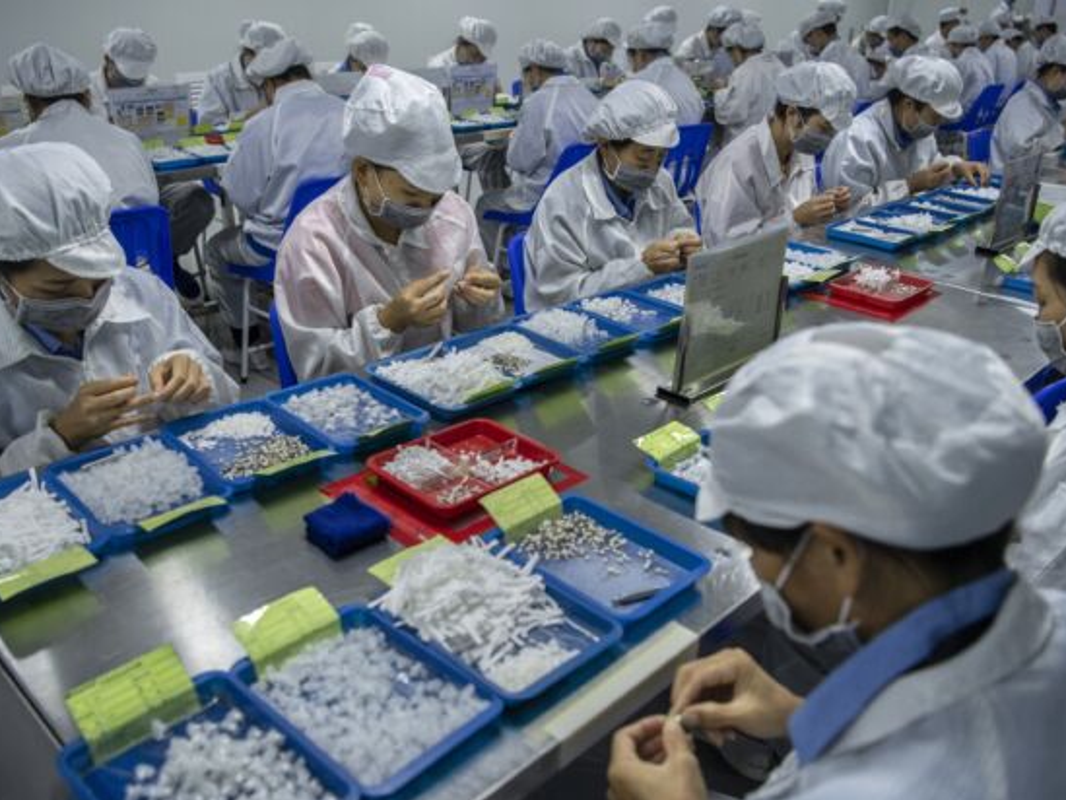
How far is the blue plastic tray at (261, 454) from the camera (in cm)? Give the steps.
Edge pixels: (168, 429), (335, 455)
Real size ≈ 34.0 cm
Size in the image = √((335 − 168)² + (455 − 429)²) = 169 px
Focal length ≈ 840 px
Distance = focal length × real size / size in the image = 840 × 34.0 / 169 = 169.0 cm
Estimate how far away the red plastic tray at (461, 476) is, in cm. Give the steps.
Edge pixels: (365, 467), (557, 459)
Real size ≈ 38.8 cm
Size in the image = √((557 − 365)² + (467 − 459)²) = 192 px
Distance = focal length × real size / size in the image = 840 × 38.8 / 192 = 169.7 cm
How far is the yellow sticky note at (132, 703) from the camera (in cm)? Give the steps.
Edge pixels: (77, 731), (189, 673)
Real size ≈ 15.3 cm
Size in the image = √((189 − 77)² + (731 − 673)²) = 126 px
Distance = focal length × real size / size in the image = 840 × 15.3 / 126 = 102.0 cm
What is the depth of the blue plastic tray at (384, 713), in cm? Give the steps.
Edge pixels: (249, 661), (392, 795)
Real size ≈ 25.5 cm
Size in the image = √((392 − 249)² + (795 − 661)²) = 196 px
Distance = focal length × real size / size in the image = 840 × 25.5 / 196 = 109.3 cm
